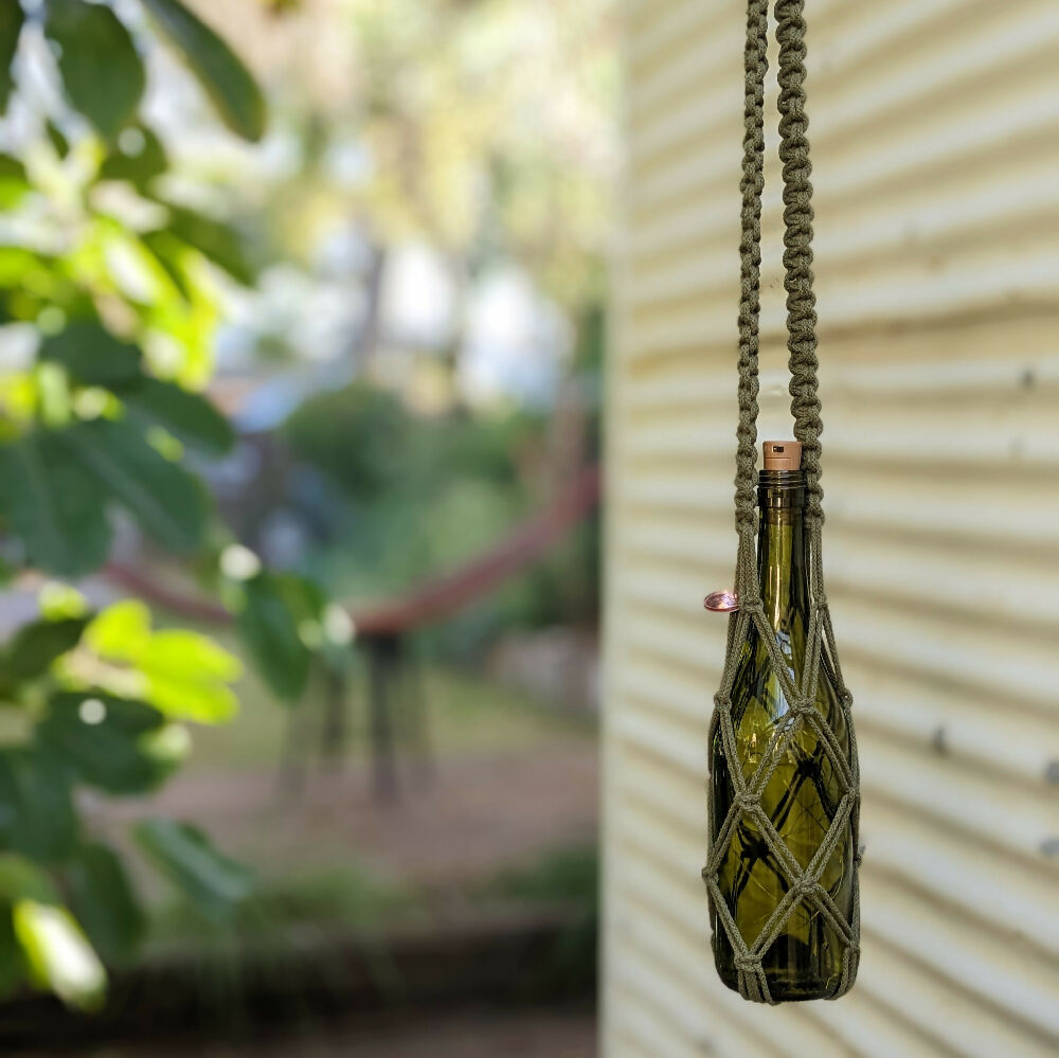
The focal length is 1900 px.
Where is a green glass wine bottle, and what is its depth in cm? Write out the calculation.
Location: (791, 776)
Edge pixels: (783, 442), (783, 1001)
Size in pixels = 1001 − 442 = 559 px
True size ≈ 30.2 cm
Depth = focal length × true size ÷ size in pixels = 1900 × 30.2 ÷ 559 = 102.6 cm
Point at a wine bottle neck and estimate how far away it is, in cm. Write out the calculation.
Location: (783, 547)
Edge pixels: (781, 472), (785, 625)
Size in pixels = √((785 − 781)² + (625 − 472)²) = 153 px
True size ≈ 8.3 cm
Depth = focal length × true size ÷ size in pixels = 1900 × 8.3 ÷ 153 = 103.1 cm
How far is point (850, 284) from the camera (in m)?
1.343
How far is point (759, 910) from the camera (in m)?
1.024
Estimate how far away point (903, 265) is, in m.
1.284
